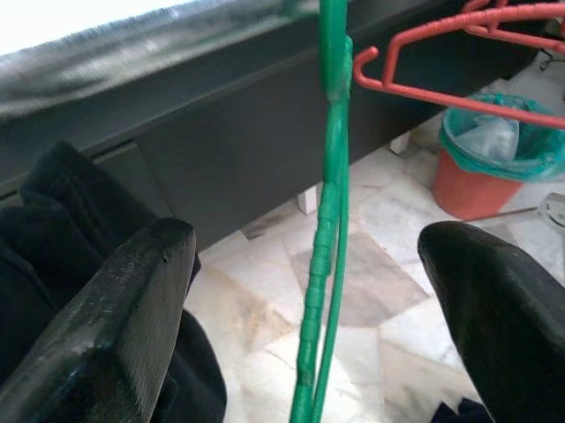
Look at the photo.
ok so the surface at (210,100) and the surface at (431,352), which one is further away from the camera in this shot
Answer:
The surface at (431,352).
Give me the direct distance from the surface at (388,359) to the surface at (210,100).
Answer:
Approx. 0.639 meters.
Figure out the depth difference between the surface at (251,244) and the closer surface at (182,241)
Answer:
Approx. 0.887 meters.
Estimate the camera's range to the surface at (354,361).
Answer:
Approx. 0.787 meters.
Seen from the camera, which is farther off, the surface at (495,394) or the surface at (388,359)?
Answer:
The surface at (388,359).
How long would a straight line from the surface at (182,241) to the surface at (495,394) be?
Answer:
Approx. 0.071 meters.
